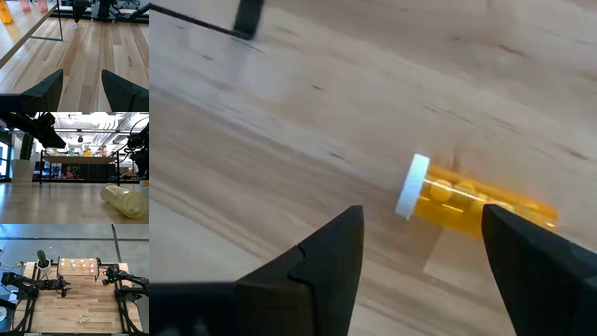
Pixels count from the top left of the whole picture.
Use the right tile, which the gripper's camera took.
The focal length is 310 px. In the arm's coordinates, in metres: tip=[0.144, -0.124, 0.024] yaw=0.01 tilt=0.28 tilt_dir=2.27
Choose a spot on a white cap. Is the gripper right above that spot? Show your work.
White cap: at (414, 186)
Where the gripper would land: (434, 196)
Offset right in the image: about -0.007 m
Offset up in the image: about 0.008 m
Image right, in the arm's axes = (cos(yaw), sin(yaw)) = (cos(0.01), sin(0.01)) = (1.000, 0.010)
Image up, in the arm's axes = (-sin(yaw), cos(yaw)) = (-0.010, 1.000)
Move = offset right * image right + offset up * image up = -0.007 * (1.000, 0.010) + 0.008 * (-0.010, 1.000) = (-0.007, 0.008) m
Goal = tip + move = (0.144, -0.124) + (-0.007, 0.008) = (0.137, -0.116) m
Length of the move = sqrt((-0.007)^2 + 0.008^2) = 0.011 m
Lined up (within 0.02 m)? 0.011 < 0.02, so yes
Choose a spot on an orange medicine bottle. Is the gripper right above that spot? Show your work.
Orange medicine bottle: at (453, 199)
Where the gripper would land: (434, 196)
Offset right in the image: about 0.008 m
Offset up in the image: about -0.001 m
Image right, in the arm's axes = (cos(yaw), sin(yaw)) = (cos(0.01), sin(0.01)) = (1.000, 0.010)
Image up, in the arm's axes = (-sin(yaw), cos(yaw)) = (-0.010, 1.000)
Move = offset right * image right + offset up * image up = 0.008 * (1.000, 0.010) + (-0.001) * (-0.010, 1.000) = (0.008, -0.001) m
Goal = tip + move = (0.144, -0.124) + (0.008, -0.001) = (0.152, -0.125) m
Length of the move = sqrt(0.008^2 + (-0.001)^2) = 0.008 m
Lined up (within 0.02 m)? 0.008 < 0.02, so yes
